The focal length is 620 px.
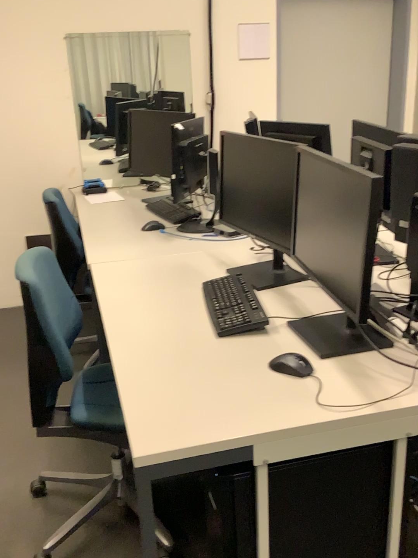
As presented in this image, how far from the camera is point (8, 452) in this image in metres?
2.55

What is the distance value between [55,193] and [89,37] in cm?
107

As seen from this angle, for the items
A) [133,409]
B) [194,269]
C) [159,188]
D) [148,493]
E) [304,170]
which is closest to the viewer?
[148,493]

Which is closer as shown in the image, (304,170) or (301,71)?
(304,170)

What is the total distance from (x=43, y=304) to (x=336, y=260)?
968 millimetres

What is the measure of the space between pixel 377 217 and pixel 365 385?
0.41m

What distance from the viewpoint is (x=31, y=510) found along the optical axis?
7.22 ft

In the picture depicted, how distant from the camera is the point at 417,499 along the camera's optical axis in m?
1.70

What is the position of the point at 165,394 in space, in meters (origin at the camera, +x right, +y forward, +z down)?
(-0.11, 1.52, 0.28)

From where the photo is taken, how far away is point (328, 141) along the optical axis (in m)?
2.68

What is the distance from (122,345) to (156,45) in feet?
8.71

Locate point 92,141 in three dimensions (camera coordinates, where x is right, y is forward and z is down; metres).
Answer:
(-0.75, 4.03, -0.89)

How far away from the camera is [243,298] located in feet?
6.63

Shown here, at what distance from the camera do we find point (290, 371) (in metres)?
1.57

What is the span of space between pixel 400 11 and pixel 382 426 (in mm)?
3742

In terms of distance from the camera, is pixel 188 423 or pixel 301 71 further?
pixel 301 71

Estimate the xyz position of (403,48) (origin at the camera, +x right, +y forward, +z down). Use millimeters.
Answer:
(1363, 4330, -1611)

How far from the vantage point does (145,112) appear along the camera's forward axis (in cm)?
363

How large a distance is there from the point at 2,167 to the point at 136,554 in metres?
2.68

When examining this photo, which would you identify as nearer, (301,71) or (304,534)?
(304,534)

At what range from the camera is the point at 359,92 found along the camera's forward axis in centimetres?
452

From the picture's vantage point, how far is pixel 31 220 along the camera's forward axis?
404 centimetres

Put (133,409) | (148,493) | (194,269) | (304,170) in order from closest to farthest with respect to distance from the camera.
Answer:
1. (148,493)
2. (133,409)
3. (304,170)
4. (194,269)
